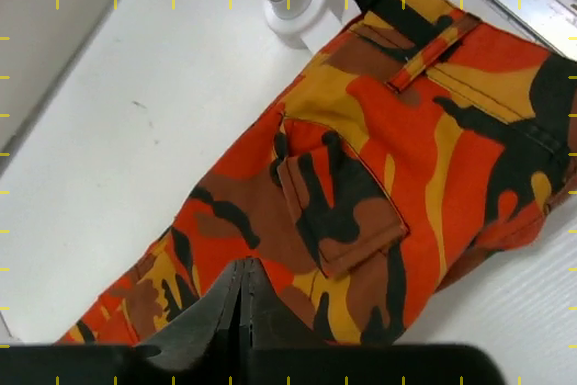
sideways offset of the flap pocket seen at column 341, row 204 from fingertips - right by 0.052 m
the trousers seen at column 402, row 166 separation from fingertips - 0.128 m
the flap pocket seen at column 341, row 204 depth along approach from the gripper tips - 0.082 m
